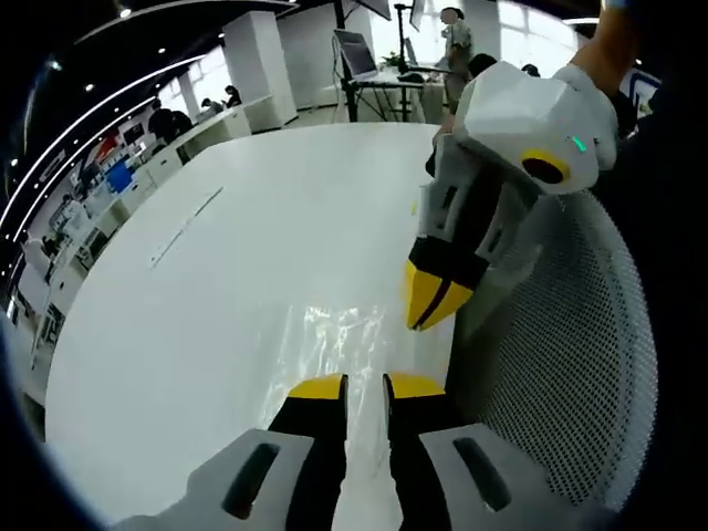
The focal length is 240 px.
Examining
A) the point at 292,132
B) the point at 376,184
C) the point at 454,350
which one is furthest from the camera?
the point at 292,132

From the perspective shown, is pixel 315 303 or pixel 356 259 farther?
pixel 356 259

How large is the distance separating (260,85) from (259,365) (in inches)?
189.97

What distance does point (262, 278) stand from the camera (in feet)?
1.02

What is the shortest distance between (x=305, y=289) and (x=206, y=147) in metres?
3.49

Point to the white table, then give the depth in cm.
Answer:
(221, 278), 32.0 cm

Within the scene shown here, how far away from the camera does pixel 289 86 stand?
139.84 inches

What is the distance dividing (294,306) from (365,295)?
0.09 meters

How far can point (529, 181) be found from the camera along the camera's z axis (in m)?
0.11

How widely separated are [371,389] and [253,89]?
4996 millimetres

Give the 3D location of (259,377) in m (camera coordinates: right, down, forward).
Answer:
(-0.111, 0.122, 0.219)

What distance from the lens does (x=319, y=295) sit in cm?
28.0

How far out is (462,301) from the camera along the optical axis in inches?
6.15

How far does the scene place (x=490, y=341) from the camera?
20.8cm

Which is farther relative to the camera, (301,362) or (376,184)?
(376,184)

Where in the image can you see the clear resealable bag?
(346, 333)

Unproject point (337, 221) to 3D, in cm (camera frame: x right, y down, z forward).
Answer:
(-3.6, -7.0, 36.7)

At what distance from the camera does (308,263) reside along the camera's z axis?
12.45 inches

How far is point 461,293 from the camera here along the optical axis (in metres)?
0.15
